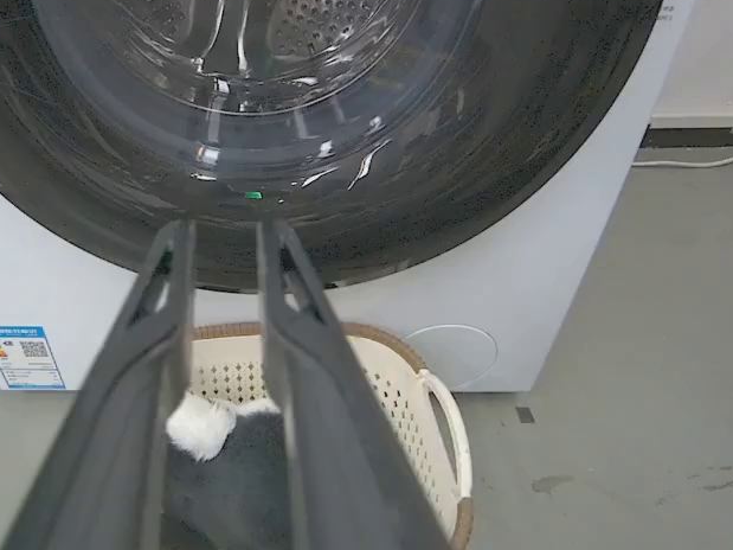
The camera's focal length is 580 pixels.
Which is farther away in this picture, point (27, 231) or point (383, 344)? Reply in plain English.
Seen from the camera, of point (27, 231) and point (383, 344) the further one is point (383, 344).

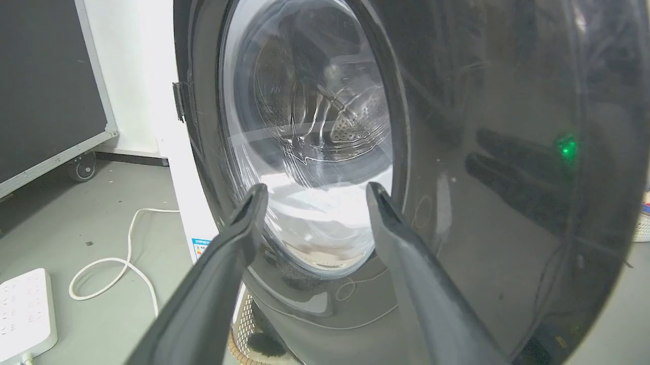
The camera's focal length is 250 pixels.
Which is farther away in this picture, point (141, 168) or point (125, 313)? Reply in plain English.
Seen from the camera, of point (141, 168) and point (125, 313) the further one is point (141, 168).

